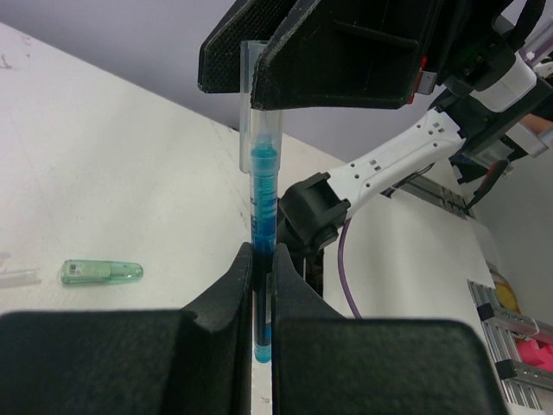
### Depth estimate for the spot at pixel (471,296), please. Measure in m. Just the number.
0.73

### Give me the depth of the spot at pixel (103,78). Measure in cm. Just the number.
59

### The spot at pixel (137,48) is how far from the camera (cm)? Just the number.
61

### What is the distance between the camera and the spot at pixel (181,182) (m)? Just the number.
0.53

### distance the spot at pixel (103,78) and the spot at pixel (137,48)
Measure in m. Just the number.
0.09

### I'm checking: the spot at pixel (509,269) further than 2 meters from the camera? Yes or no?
yes

